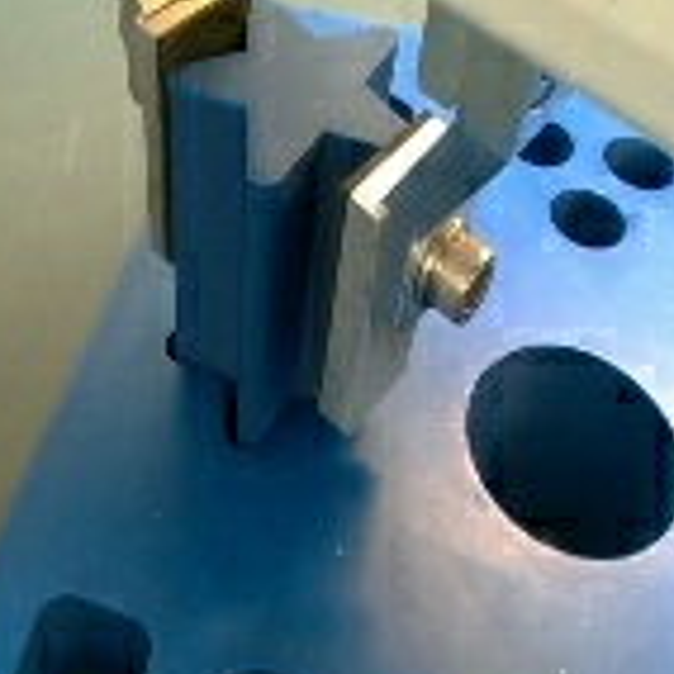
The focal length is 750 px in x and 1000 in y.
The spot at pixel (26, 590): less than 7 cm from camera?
Nope.
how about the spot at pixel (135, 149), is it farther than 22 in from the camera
Nope.
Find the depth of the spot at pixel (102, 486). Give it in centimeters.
14.6 cm.
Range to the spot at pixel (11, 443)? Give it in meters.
0.211 m.
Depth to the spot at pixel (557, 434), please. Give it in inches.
7.5 in.
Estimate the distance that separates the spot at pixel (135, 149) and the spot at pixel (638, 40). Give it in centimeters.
25.1 cm.
